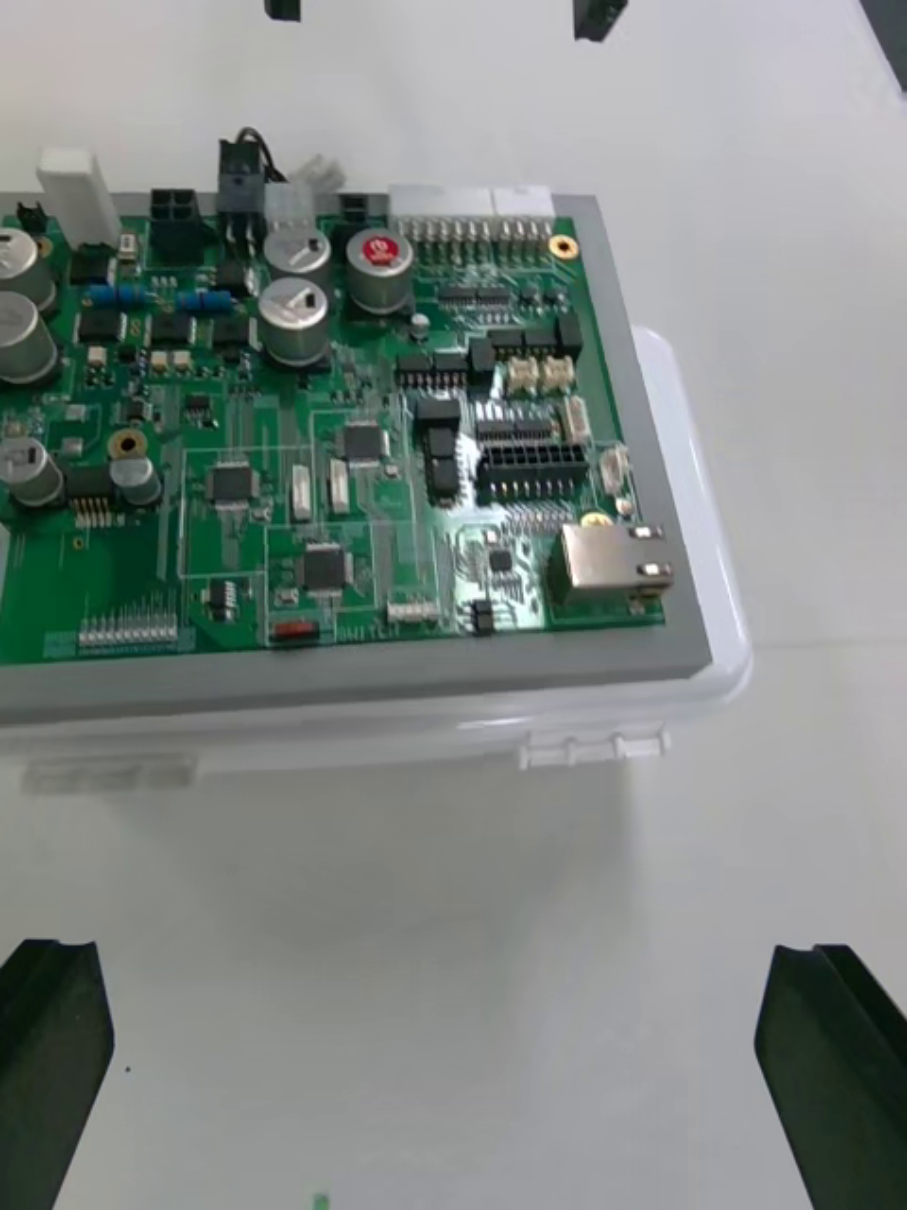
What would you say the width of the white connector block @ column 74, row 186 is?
1.7 cm

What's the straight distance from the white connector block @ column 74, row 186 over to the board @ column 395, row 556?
13.1 cm

